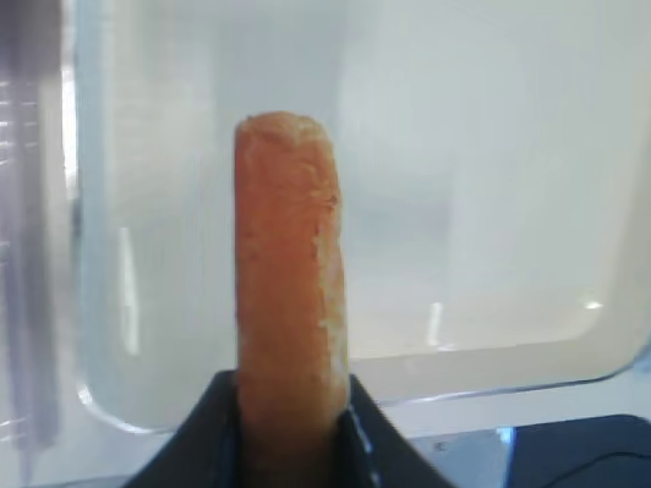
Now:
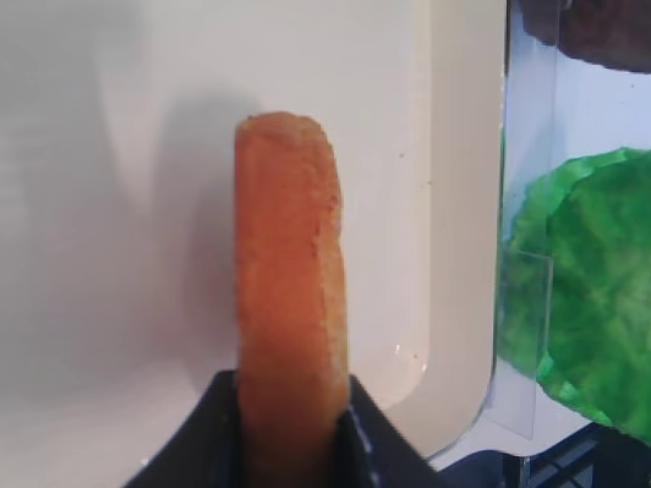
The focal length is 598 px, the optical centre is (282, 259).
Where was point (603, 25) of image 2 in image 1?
out of view
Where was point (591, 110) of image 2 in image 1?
out of view
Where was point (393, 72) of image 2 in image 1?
[616, 62]
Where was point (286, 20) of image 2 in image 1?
[536, 14]
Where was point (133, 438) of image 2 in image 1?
[367, 294]
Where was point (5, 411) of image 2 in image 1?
hidden
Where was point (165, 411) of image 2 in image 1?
[391, 282]
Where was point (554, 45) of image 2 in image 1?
out of view
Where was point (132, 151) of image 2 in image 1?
[410, 94]
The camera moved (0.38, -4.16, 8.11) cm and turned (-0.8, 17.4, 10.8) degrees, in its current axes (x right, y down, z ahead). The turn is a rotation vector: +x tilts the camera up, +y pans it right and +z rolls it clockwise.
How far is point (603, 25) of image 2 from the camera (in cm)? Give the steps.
Match in image 1: out of view, so can't triangulate
Depth by eye ≈ 19.2 cm
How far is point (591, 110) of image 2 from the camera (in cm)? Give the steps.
Match in image 1: out of view, so can't triangulate
Depth by eye ≈ 27.4 cm
